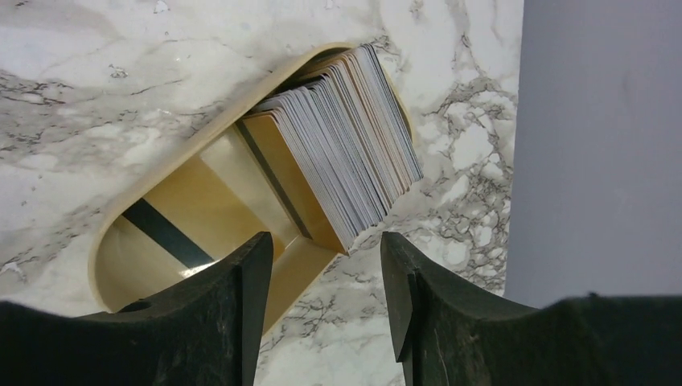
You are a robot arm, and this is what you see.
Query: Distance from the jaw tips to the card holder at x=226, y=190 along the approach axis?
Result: 0.053 m
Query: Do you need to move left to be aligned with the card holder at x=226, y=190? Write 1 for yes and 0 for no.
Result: 1
